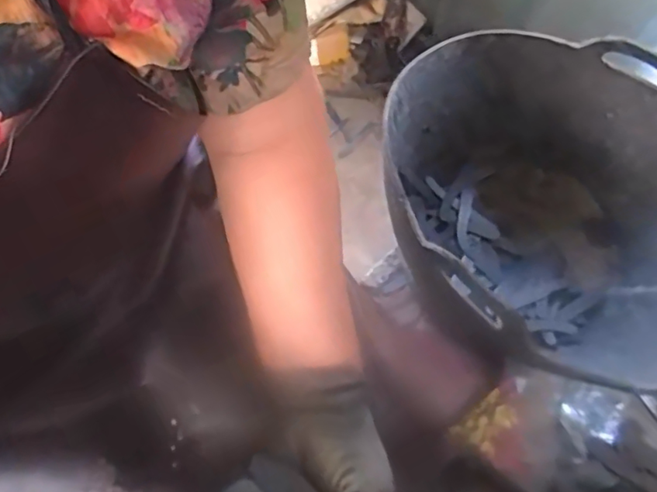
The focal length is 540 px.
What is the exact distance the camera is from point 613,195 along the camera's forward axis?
763 mm

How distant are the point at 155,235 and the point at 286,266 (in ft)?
0.318

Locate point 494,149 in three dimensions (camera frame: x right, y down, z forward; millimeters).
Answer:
(238, -144, 809)

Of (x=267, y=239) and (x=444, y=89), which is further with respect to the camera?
(x=444, y=89)

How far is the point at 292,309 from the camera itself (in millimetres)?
364

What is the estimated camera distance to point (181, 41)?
0.230 meters

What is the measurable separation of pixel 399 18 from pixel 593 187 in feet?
2.273

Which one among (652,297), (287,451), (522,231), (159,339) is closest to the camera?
(287,451)

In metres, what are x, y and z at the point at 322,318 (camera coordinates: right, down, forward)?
(-0.006, 0.045, 0.359)

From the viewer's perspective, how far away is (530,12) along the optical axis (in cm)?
102.3

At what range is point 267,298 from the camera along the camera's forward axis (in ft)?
1.221

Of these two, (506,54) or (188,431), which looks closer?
(188,431)

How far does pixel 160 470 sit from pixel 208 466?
3.3 centimetres

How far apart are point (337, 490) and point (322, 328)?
0.298 ft

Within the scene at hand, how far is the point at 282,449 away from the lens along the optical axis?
34.9cm

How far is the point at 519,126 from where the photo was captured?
78.4 centimetres

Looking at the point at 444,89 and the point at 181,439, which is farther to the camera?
the point at 444,89

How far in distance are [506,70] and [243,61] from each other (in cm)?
54.2

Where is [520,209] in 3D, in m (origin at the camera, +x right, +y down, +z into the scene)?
(0.269, -0.055, 0.805)

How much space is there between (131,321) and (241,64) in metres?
0.204

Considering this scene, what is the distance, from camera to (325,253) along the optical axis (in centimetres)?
36.3

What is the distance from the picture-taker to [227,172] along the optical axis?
14.67 inches

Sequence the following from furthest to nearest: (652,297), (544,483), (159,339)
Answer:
(544,483)
(652,297)
(159,339)
